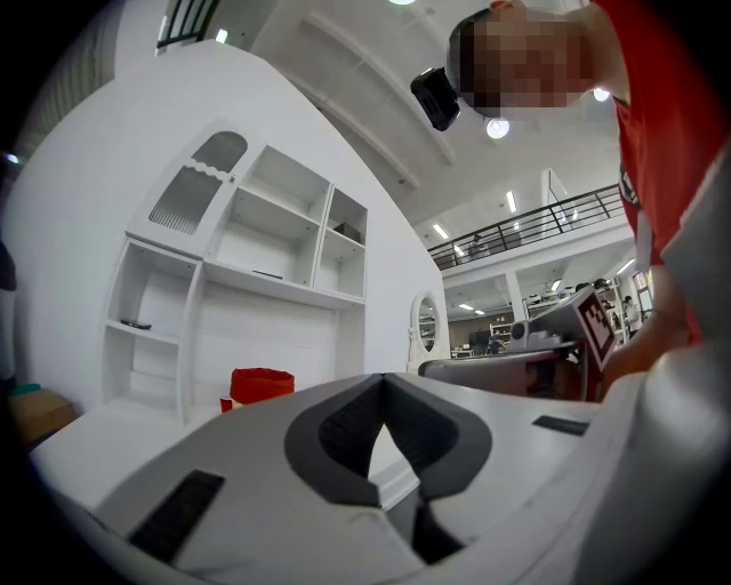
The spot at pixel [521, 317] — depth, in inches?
98.7
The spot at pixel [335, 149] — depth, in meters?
1.233
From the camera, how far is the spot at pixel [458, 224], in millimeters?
4243
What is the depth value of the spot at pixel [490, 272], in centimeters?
296.2
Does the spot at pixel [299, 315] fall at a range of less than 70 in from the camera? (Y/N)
Y
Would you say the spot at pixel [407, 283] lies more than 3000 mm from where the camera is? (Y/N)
N
